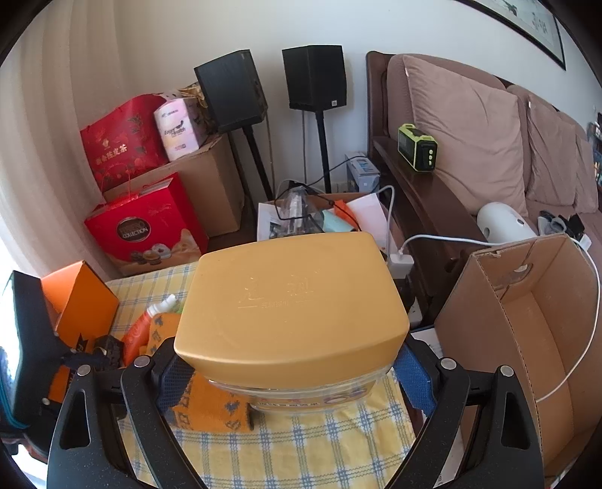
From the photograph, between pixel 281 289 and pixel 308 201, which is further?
pixel 308 201

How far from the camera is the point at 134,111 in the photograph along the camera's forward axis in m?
0.377

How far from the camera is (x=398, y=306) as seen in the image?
0.253 ft

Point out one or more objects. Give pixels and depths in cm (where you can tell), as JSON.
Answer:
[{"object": "gold lid", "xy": [290, 300], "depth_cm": 8.4}, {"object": "open cardboard box", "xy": [526, 320]}, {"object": "brown sofa", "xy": [489, 131]}]

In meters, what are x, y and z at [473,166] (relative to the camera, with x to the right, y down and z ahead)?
(0.533, -0.249, 0.506)

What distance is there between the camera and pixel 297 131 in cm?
77.4

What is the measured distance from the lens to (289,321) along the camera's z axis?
0.078 m

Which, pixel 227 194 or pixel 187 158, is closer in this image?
pixel 187 158

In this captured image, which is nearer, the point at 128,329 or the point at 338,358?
the point at 338,358

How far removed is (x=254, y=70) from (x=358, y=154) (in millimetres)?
505

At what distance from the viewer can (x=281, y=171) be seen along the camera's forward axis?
0.879 metres

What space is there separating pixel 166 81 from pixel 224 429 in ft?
3.219

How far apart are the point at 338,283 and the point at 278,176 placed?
86.3 centimetres

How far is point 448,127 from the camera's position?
1.615 ft

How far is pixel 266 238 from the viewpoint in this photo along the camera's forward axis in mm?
543

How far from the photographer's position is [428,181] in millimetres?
435

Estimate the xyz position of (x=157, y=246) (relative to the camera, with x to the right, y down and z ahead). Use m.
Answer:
(-0.364, -0.007, 0.532)

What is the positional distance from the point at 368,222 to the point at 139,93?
95.4 cm
